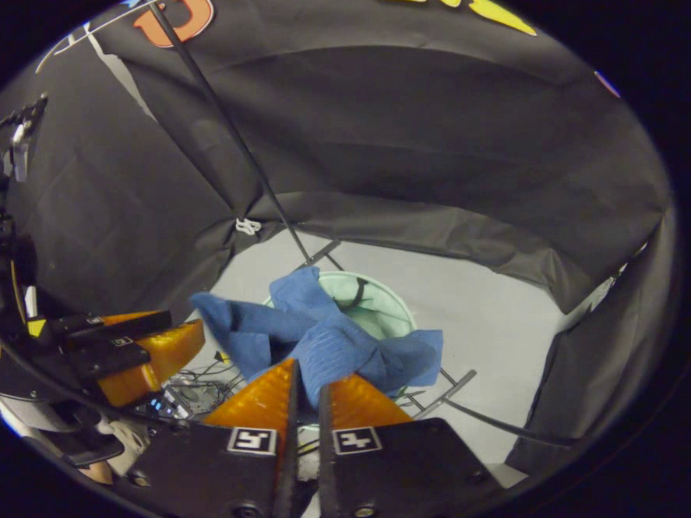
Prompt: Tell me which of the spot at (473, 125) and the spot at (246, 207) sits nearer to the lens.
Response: The spot at (473, 125).

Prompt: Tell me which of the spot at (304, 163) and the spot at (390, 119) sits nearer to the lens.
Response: The spot at (390, 119).

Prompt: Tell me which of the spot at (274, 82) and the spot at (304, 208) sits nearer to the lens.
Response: The spot at (274, 82).

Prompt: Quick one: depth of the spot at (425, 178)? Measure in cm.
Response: 59.8 centimeters.

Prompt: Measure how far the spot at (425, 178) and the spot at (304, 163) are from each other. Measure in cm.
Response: 31.2 centimeters.

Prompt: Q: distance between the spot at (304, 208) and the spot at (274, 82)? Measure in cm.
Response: 44.8 centimeters.

